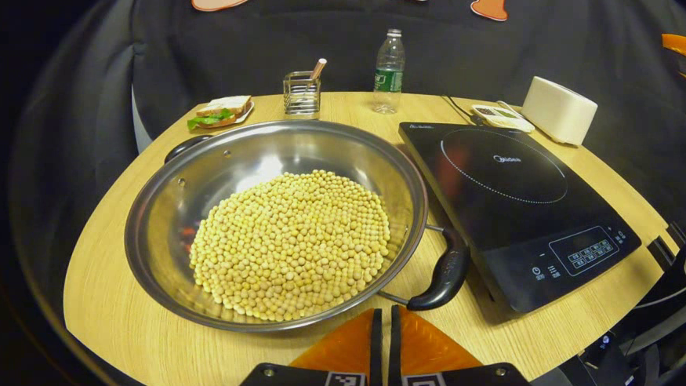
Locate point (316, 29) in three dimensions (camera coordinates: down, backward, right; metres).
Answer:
(-0.545, -0.595, -0.104)

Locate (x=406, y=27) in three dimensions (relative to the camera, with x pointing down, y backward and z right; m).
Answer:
(-0.575, -0.592, 0.167)

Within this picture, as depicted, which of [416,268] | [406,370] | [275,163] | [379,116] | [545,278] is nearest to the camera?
[406,370]

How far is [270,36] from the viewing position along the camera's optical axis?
594 mm

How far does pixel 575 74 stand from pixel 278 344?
1.073m

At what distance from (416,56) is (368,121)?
38.9 cm

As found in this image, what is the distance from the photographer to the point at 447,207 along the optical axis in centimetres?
23.7

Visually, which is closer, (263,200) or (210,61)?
(263,200)

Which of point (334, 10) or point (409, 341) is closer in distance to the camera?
point (409, 341)

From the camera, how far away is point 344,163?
0.304 m

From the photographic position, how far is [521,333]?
14.9 cm

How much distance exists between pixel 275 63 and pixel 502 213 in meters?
0.759

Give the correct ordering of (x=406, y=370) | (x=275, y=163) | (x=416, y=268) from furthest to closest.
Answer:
(x=275, y=163) > (x=416, y=268) > (x=406, y=370)

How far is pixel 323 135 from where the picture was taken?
0.309 m

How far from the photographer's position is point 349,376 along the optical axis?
66 mm

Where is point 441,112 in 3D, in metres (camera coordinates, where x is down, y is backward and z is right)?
(-0.234, -0.570, 0.244)

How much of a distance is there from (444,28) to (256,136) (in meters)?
0.682

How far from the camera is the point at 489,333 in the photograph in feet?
0.513

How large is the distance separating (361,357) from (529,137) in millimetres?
496

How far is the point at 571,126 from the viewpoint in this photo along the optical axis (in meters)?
0.415

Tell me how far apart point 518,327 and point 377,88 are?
0.557 metres

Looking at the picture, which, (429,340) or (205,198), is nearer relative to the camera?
(429,340)

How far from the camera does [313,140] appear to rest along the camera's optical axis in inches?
12.37
